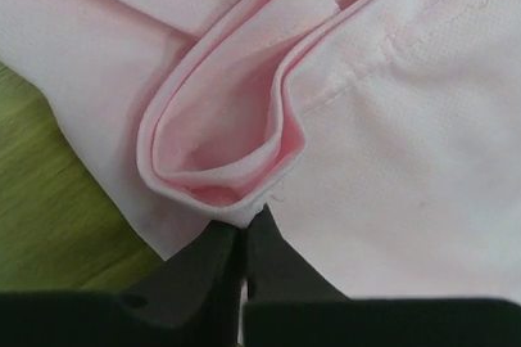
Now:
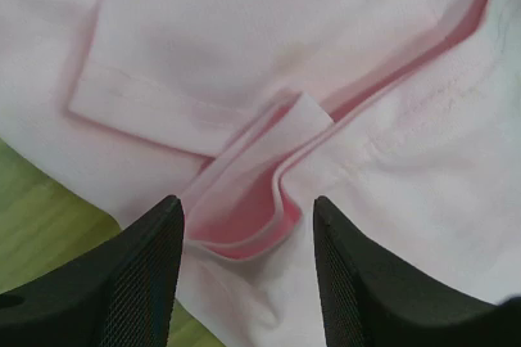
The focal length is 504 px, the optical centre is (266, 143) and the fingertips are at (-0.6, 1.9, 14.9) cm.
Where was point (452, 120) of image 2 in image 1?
[488, 18]
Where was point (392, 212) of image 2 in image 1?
[403, 134]
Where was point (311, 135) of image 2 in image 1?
[314, 21]
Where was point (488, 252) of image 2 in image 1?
[505, 196]
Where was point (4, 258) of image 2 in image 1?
out of view
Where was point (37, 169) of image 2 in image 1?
out of view
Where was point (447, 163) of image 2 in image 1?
[474, 75]
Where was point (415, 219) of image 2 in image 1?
[429, 144]
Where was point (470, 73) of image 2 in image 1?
out of view
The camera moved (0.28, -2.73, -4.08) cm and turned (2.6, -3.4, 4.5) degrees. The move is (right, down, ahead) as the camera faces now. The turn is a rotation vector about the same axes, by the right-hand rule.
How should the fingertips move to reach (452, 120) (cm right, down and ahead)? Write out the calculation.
Match in image 1: (488, 18)
Lens distortion: small
With the camera's turn undone = (488, 18) rotated by (-2.6, 3.4, -4.5) degrees = (512, 20)
Parallax in y = 20 − 120 = -100 px
Pixels from centre = 20 − 143 = -123 px
Depth = (focal length × move down − pixels from centre × move ahead) ÷ parallax = (504 × (-2.73) − (-123) × (-4.08)) ÷ (-100) = (-1375.92 − 501.84) ÷ (-100) = -1877.76 ÷ (-100) = 18.8 cm
Right of the camera = (x − centre x) × depth ÷ focal length = (452 − 266) × 18.8 ÷ 504 = 6.9 cm
Down from the camera = (y − centre y) × depth ÷ focal length = (120 − 143) × 18.8 ÷ 504 = -0.9 cm
Offset = (right, down, depth) − fingertips = (6.9, -0.9, 18.8) − (-0.6, 1.9, 14.9) = (7.5, -2.8, 3.9) cm
Between the fingers? no
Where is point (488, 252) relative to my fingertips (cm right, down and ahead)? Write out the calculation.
Match in image 1: (505, 196)
Lens distortion: small
With the camera's turn undone = (505, 196) rotated by (-2.6, 3.4, -4.5) degrees = (549, 200)
Parallax in x = 549 − 488 = 61 px
Pixels from centre = 549 − 266 = 283 px
Depth = (focal length × move right − pixels from centre × move ahead) ÷ parallax = (504 × 0.28 − 283 × (-4.08)) ÷ 61 = (141.12 − (-1154.64)) ÷ 61 = 1295.76 ÷ 61 = 21.2 cm
Right of the camera = (x − centre x) × depth ÷ focal length = (488 − 266) × 21.2 ÷ 504 = 9.3 cm
Down from the camera = (y − centre y) × depth ÷ focal length = (252 − 143) × 21.2 ÷ 504 = 4.6 cm
Offset = (right, down, depth) − fingertips = (9.3, 4.6, 21.2) − (-0.6, 1.9, 14.9) = (9.9, 2.7, 6.3) cm
Between the fingers? no
